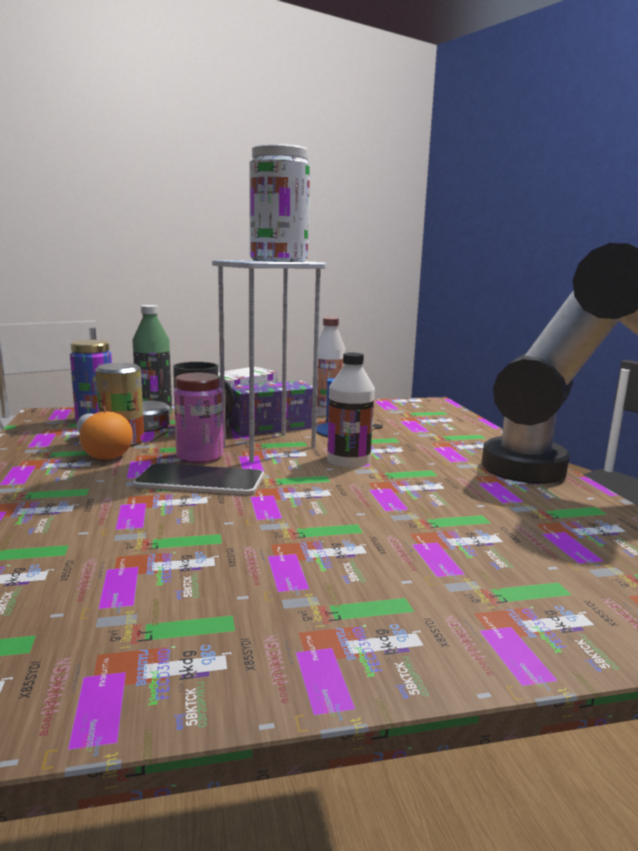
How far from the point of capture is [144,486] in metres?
0.782

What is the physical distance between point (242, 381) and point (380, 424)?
261 millimetres

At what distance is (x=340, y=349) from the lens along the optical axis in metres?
1.126

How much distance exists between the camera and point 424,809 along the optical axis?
1340 millimetres

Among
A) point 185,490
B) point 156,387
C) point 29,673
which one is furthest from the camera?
point 156,387

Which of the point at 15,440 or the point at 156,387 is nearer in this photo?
the point at 15,440

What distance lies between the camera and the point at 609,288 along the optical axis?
2.437 feet

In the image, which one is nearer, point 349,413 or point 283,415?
point 349,413

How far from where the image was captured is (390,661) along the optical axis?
46.8 cm

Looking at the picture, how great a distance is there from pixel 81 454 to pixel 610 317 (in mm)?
750

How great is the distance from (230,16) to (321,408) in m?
3.066

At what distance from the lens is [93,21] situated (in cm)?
292.7

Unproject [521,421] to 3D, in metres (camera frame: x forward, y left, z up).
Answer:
(0.832, -0.277, 0.005)

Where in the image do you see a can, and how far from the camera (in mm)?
(122, 395), 915 mm

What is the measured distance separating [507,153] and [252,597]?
381.6 centimetres

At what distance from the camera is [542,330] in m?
3.651

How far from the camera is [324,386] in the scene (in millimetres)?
1139

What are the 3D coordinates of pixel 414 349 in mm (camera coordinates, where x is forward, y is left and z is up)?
(4602, -719, 575)
